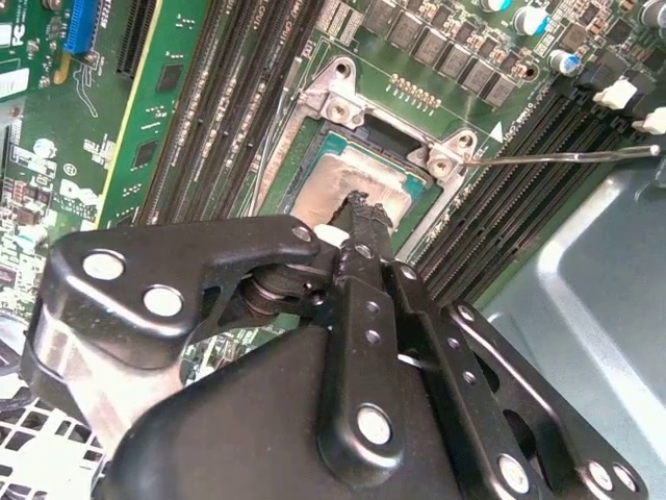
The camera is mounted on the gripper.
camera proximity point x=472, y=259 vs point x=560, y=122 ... Point x=560, y=122
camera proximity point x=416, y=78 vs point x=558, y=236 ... Point x=416, y=78
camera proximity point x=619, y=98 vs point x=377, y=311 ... Point x=377, y=311
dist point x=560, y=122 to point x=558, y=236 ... 5.4 centimetres
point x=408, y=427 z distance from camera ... 7.3 centimetres
